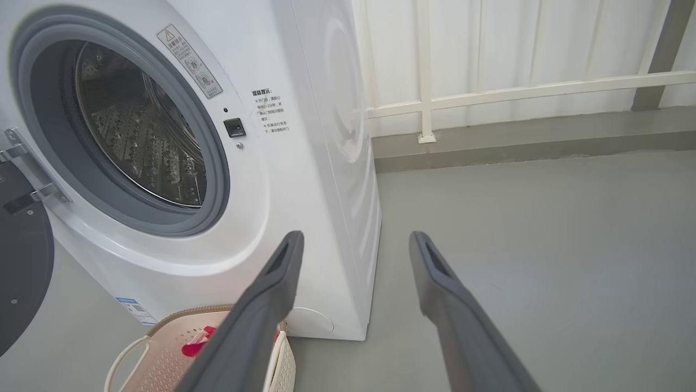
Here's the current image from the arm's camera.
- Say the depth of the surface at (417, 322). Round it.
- 51 cm
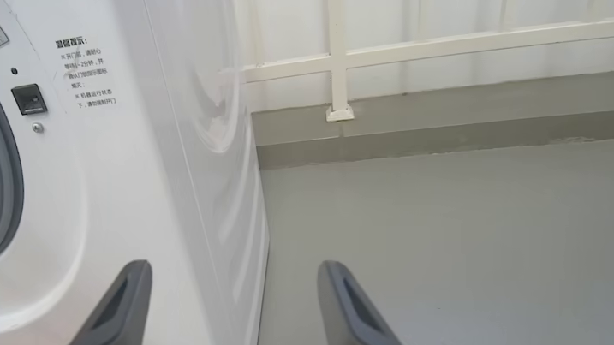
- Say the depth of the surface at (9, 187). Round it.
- 30 cm
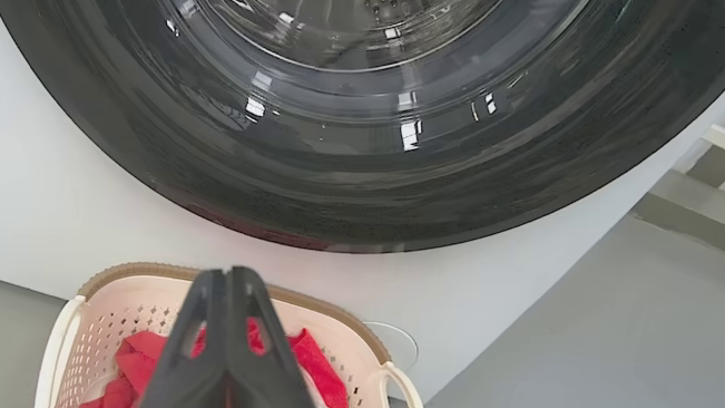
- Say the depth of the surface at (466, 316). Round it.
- 52 cm
